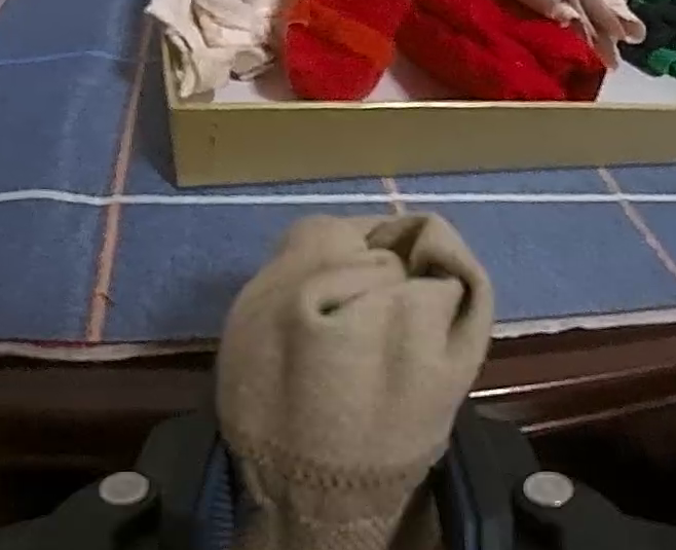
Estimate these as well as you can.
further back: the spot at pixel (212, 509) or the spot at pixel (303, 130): spot at pixel (303, 130)
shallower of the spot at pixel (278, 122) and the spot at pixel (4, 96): spot at pixel (278, 122)
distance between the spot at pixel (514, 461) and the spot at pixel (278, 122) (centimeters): 13.0
